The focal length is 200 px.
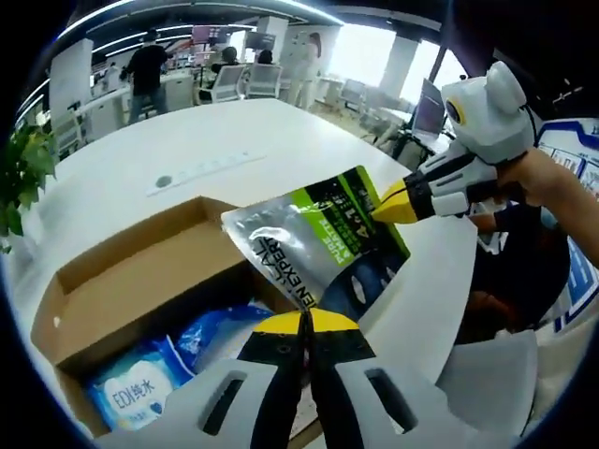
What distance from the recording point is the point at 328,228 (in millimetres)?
161

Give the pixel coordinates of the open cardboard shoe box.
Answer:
[122,248]

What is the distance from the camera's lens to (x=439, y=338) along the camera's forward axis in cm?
22.7

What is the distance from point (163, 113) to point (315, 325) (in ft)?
9.532

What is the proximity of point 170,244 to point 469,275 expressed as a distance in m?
0.586

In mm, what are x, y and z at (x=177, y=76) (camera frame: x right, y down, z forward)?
(-1859, -2103, 1773)

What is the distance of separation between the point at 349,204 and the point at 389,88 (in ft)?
16.096

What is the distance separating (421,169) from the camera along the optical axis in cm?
17.5

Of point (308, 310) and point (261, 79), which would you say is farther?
point (261, 79)

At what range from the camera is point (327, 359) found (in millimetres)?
61

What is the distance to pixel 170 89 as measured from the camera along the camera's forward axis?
5.641ft

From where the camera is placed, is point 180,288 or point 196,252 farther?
point 196,252

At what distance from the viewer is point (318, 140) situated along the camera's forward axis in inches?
23.98

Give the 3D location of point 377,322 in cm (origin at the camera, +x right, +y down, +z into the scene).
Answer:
(9.9, 13.9, 23.9)

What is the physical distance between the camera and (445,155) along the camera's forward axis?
160mm

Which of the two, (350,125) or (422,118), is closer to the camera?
(422,118)

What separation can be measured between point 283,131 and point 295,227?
560 mm

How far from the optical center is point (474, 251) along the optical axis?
40.6cm
